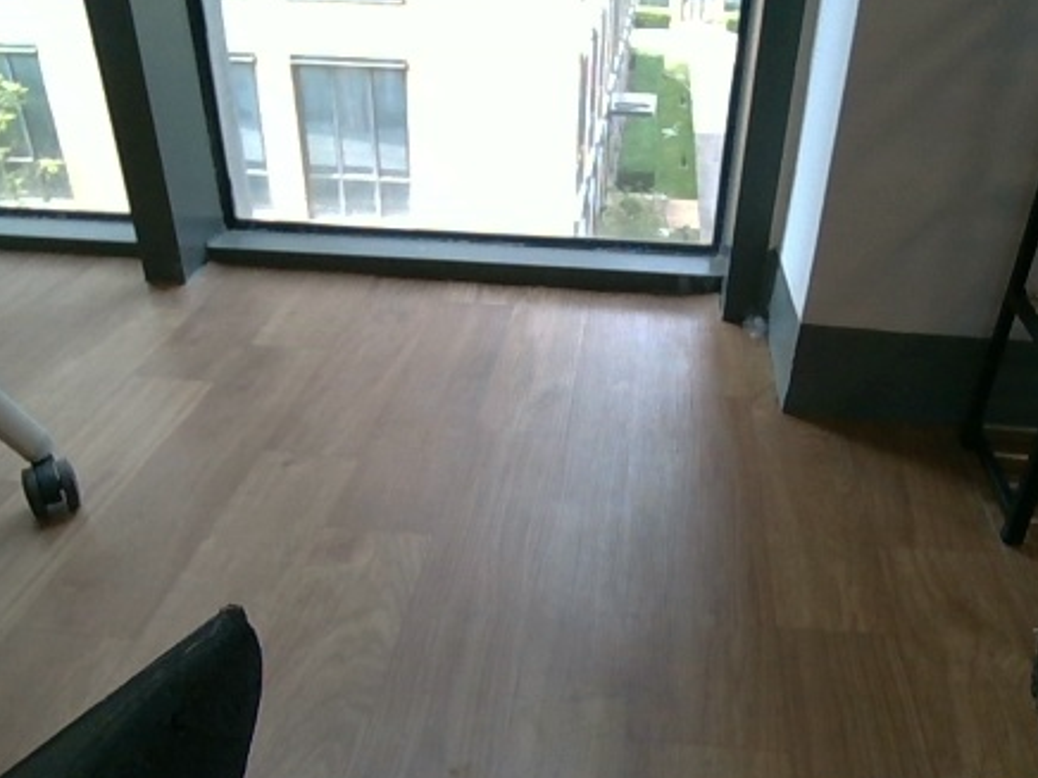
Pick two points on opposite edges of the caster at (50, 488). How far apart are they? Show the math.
Physical size ≈ 5.7 cm
Opposite edges: (41, 459), (60, 515)
Size in pixels = √((60 − 41)² + (515 − 459)²) = 59 px
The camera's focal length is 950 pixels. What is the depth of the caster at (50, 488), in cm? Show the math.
Depth = focal length × physical size / size in pixels = 950 × 5.7 / 59 = 91.8 cm
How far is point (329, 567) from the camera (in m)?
0.85
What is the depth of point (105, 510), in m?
0.92
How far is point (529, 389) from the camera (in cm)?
114.8
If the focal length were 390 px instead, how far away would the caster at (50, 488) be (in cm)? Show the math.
Depth = focal length × physical size / size in pixels = 390 × 5.7 / 59 = 37.7 cm
